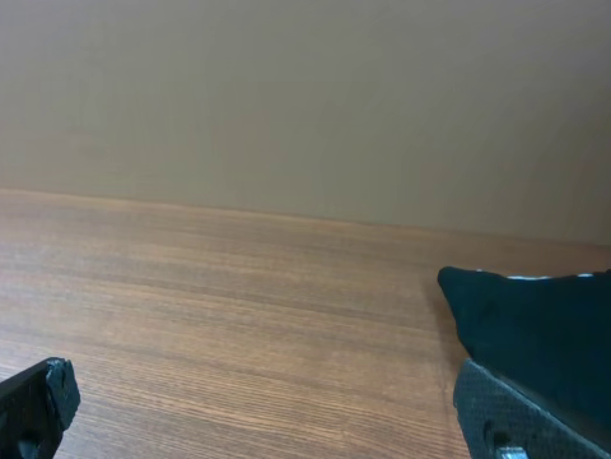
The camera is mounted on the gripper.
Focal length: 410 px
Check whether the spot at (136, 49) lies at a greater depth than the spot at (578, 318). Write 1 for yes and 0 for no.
1
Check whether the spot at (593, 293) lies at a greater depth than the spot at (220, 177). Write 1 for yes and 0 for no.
0
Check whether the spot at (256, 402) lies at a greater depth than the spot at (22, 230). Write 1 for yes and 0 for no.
0
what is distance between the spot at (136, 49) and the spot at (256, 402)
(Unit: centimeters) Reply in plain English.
The vector from the spot at (136, 49) to the spot at (256, 402) has a length of 49 cm.
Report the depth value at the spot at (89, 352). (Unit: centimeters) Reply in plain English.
The distance between the camera and the spot at (89, 352) comes out to 35 cm.
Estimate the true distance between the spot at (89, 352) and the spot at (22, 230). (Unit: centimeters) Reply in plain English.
Going straight from the spot at (89, 352) to the spot at (22, 230) covers 31 cm.
